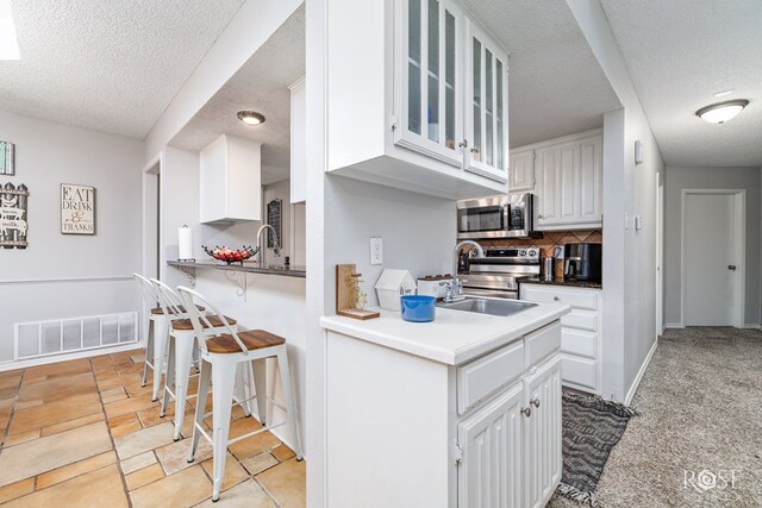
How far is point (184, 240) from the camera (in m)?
3.234
